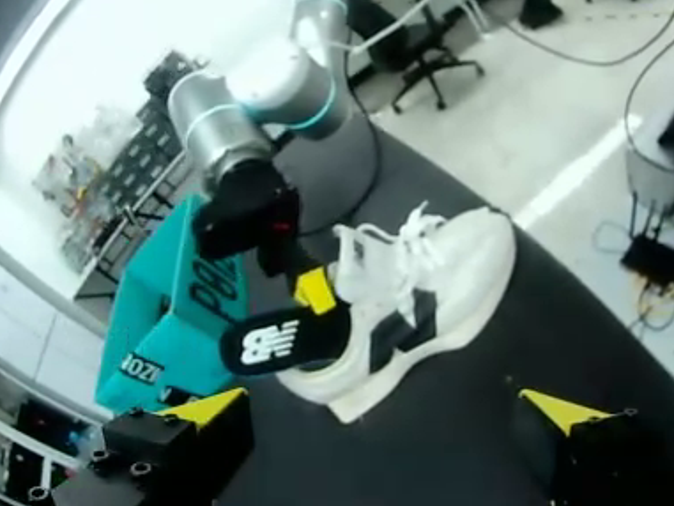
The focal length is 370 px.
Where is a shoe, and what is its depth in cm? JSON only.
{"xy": [421, 289], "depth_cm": 35.3}
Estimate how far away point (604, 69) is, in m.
1.62
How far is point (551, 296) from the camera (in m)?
0.35
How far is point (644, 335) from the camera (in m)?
0.79
